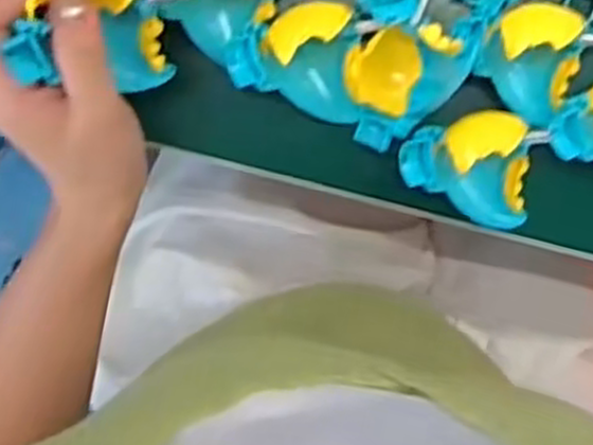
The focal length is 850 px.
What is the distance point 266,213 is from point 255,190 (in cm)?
1.8

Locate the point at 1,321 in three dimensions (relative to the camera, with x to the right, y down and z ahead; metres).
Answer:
(-0.143, 0.048, 0.431)

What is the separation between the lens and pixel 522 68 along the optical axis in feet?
1.357

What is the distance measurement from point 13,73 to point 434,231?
353 millimetres

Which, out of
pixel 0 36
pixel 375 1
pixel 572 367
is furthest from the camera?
pixel 572 367

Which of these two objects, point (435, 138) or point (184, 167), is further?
point (184, 167)

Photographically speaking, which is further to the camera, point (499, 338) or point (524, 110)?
point (499, 338)

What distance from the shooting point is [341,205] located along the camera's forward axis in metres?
0.606

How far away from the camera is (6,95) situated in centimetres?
36.7

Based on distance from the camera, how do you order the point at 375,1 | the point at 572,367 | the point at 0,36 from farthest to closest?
the point at 572,367, the point at 375,1, the point at 0,36

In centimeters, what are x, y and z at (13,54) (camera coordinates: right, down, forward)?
(-11.6, -6.9, 35.8)

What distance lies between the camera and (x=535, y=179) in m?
0.421

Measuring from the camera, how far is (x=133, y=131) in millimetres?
394

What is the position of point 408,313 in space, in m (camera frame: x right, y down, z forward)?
(0.065, 0.052, 0.489)

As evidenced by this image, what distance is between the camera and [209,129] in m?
0.468

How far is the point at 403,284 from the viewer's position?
62.1 cm

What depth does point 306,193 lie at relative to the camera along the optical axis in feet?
1.971

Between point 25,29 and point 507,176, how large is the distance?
0.232m

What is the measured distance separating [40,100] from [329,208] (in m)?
0.270

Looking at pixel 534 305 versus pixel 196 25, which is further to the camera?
pixel 534 305

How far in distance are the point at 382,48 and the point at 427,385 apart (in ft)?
0.568

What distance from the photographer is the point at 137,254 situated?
642mm

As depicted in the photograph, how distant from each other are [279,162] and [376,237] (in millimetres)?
159
